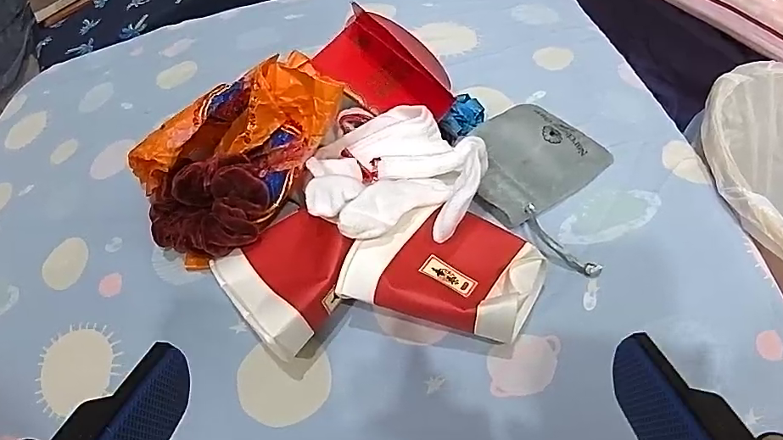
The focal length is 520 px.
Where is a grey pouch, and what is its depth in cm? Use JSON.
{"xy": [540, 164], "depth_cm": 32.7}
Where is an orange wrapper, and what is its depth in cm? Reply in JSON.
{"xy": [243, 130], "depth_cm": 33.2}
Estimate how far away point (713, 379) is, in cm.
22.4
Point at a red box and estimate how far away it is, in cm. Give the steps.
Pixel: (388, 54)
Edge pixels: (339, 33), (444, 114)
Apparent size = sqrt((444 - 339)**2 + (114 - 33)**2) = 133 px
Real size ~ 9.1 cm
Distance from the camera = focal length * real size / apparent size = 520 * 9.1 / 133 = 35.6 cm
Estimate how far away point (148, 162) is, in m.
0.30
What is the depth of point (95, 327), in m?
0.28
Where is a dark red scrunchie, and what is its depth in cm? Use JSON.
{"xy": [209, 215], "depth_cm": 28.5}
